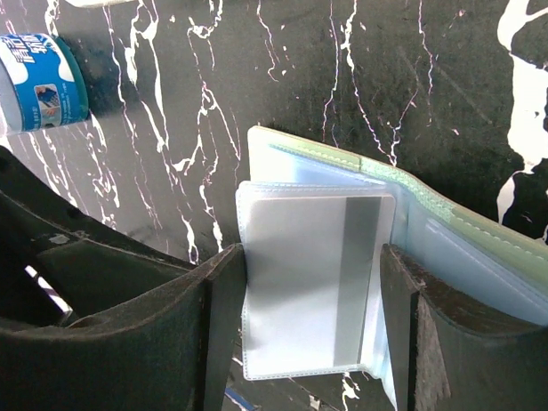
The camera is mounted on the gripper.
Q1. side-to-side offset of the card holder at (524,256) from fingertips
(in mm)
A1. 58 to the right

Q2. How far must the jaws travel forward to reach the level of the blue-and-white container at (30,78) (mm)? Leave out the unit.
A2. 144

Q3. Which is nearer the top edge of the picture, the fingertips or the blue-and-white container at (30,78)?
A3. the blue-and-white container at (30,78)

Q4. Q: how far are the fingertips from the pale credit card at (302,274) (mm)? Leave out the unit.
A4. 10

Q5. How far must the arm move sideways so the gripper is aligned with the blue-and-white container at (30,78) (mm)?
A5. 187 to the left

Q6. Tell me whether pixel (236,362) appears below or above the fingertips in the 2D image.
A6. below

